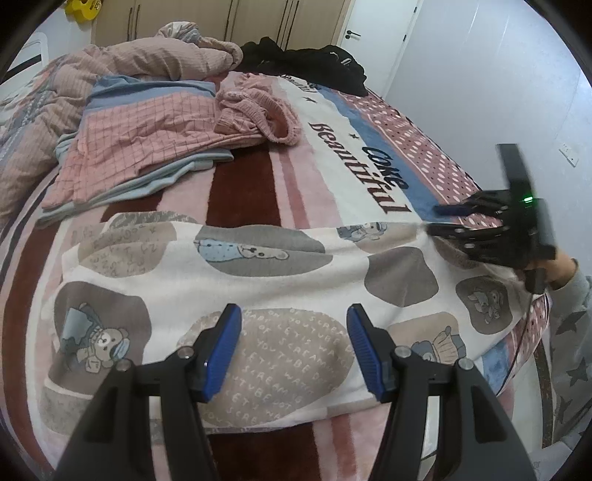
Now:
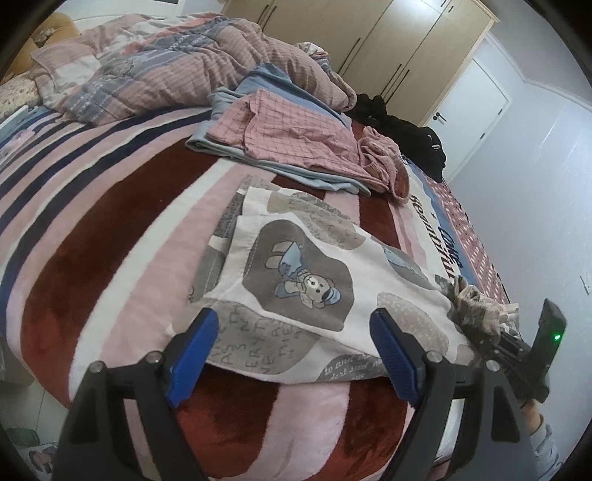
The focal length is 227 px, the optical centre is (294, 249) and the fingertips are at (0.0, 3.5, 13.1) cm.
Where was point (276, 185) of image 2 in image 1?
[102, 223]
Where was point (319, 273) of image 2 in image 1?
[111, 325]
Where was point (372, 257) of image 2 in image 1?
[182, 267]
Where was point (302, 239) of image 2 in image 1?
[84, 295]
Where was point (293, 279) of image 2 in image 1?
[84, 344]
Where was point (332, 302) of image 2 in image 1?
[120, 356]
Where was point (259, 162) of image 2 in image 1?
[90, 203]
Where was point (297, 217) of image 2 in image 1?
[84, 267]
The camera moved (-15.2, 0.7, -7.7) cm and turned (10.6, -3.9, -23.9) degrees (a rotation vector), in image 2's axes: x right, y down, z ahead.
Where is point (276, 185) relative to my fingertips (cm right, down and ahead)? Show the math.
Match in image 1: (102, 223)
Lens distortion: too large to triangulate
Depth: about 27.6 cm
Right of the camera = (x - centre x) * depth / focal length = (276 - 294) * 27.6 / 227 = -2.2 cm
Down from the camera = (y - centre y) * depth / focal length = (185 - 249) * 27.6 / 227 = -7.8 cm
From the fingertips = (right, down, depth) - fingertips = (-2.2, -7.8, 27.6) - (0.0, 3.5, 13.1) = (-2.2, -11.3, 14.5) cm
Would closing now pinch that exact spot? no
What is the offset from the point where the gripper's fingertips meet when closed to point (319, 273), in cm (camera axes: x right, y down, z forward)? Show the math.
Match in image 1: (111, 325)
Lens distortion: too large to triangulate
Depth: about 18.7 cm
Right of the camera = (x - centre x) * depth / focal length = (319 - 294) * 18.7 / 227 = 2.1 cm
Down from the camera = (y - centre y) * depth / focal length = (273 - 249) * 18.7 / 227 = 2.0 cm
From the fingertips = (right, down, depth) - fingertips = (2.1, 2.0, 18.7) - (0.0, 3.5, 13.1) = (2.1, -1.5, 5.6) cm
Would closing now pinch that exact spot? no
